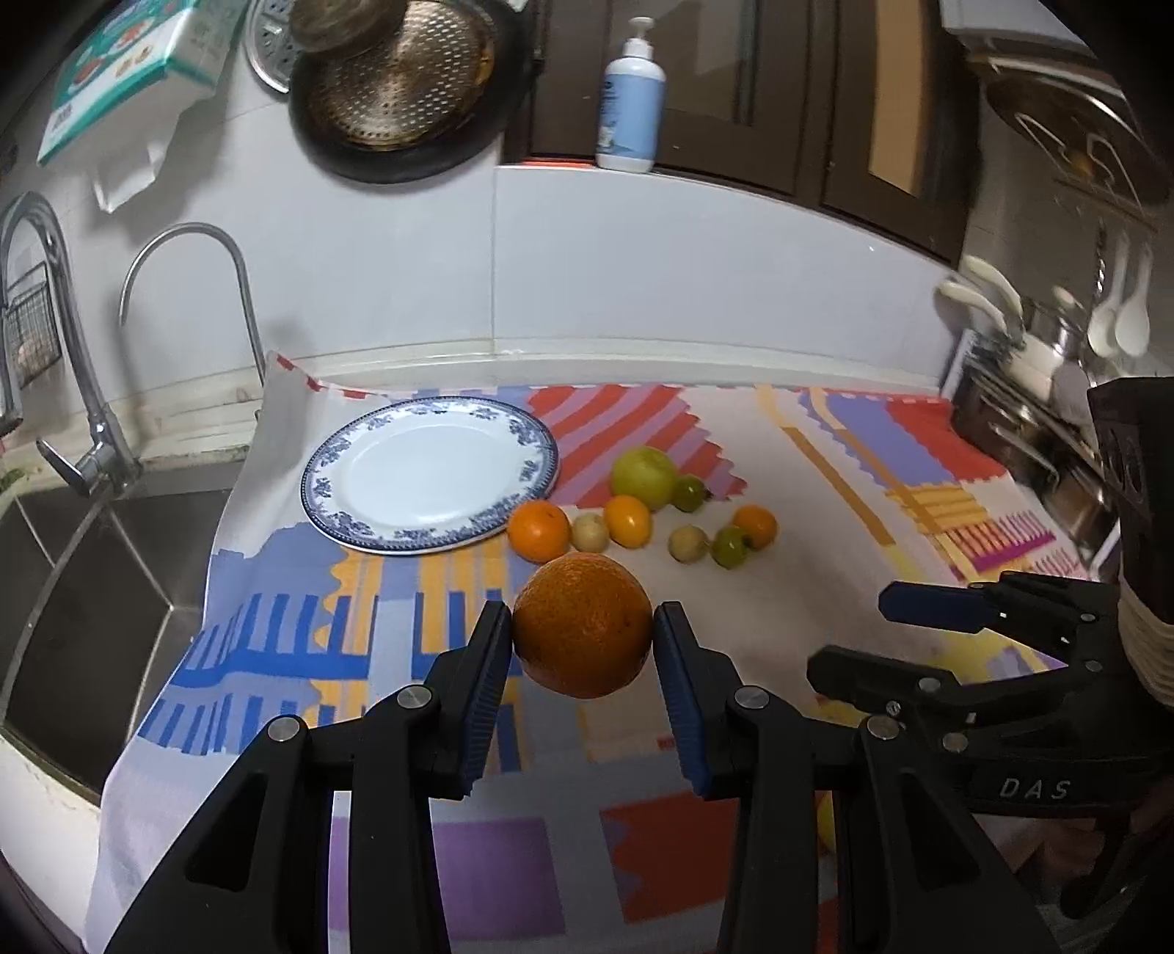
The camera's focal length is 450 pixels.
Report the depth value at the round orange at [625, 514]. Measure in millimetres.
~302mm
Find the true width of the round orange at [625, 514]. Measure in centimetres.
~3.2cm
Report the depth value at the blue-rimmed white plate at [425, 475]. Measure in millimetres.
~360mm
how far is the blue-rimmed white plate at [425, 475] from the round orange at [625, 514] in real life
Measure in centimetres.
~17.2cm
